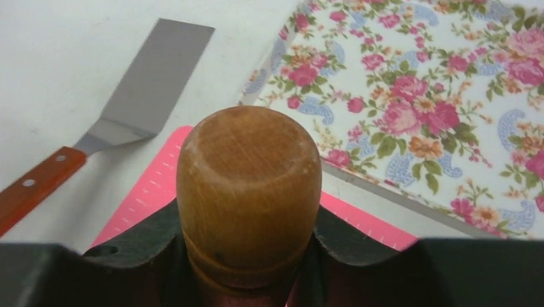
Q: Would you say the point at 182,40 is behind the point at 304,99, depth-wise, from the camera's view?
A: yes
Q: Would you say the point at 186,57 is behind the point at 89,196, depth-wise, from the camera's view?
A: yes
Q: how about the point at 519,164, is it farther than 10 centimeters from the camera
A: yes
Q: Range to the point at 73,214? Roughly is fine.
A: about 31 centimeters
